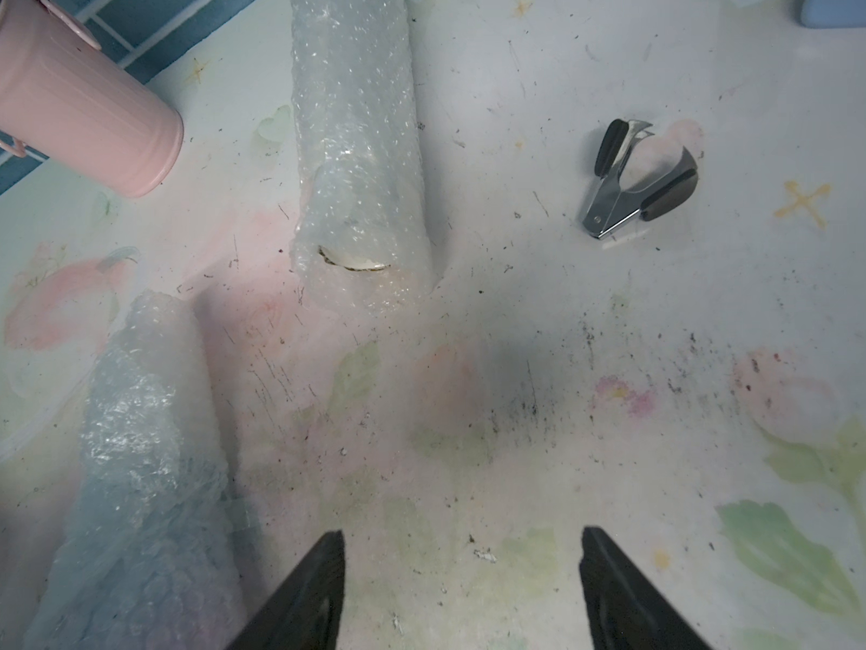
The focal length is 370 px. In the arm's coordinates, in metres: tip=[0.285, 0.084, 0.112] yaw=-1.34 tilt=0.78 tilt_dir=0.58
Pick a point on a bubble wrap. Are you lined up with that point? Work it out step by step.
Bubble wrap: at (360, 251)
Spot straight below the gripper: (519, 493)
Offset right in the picture ≈ -0.065 m
Offset up in the picture ≈ 0.111 m
Picture right, in the arm's axes = (cos(yaw), sin(yaw)) = (cos(-1.34), sin(-1.34)) = (0.229, -0.973)
Picture up, in the arm's axes = (-sin(yaw), cos(yaw)) = (0.973, 0.229)
Move = offset right × picture right + offset up × picture up = -0.065 × (0.229, -0.973) + 0.111 × (0.973, 0.229) = (0.093, 0.089) m
Target = tip + move = (0.285, 0.084) + (0.093, 0.089) = (0.378, 0.173) m
Length of the move = √(0.093² + 0.089²) = 0.129 m
Lined up (within 0.02 m)? 0.129 ≥ 0.02, so no
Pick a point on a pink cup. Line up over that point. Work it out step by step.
Pink cup: at (39, 84)
Spot straight below the gripper: (519, 493)
Offset right in the picture ≈ -0.305 m
Offset up in the picture ≈ 0.245 m
Picture right, in the arm's axes = (cos(yaw), sin(yaw)) = (cos(-1.34), sin(-1.34)) = (0.229, -0.973)
Picture up, in the arm's axes = (-sin(yaw), cos(yaw)) = (0.973, 0.229)
Move = offset right × picture right + offset up × picture up = -0.305 × (0.229, -0.973) + 0.245 × (0.973, 0.229) = (0.169, 0.353) m
Target = tip + move = (0.285, 0.084) + (0.169, 0.353) = (0.454, 0.437) m
Length of the move = √(0.169² + 0.353²) = 0.391 m
Lined up before the move (within 0.02 m)? 0.391 ≥ 0.02, so no
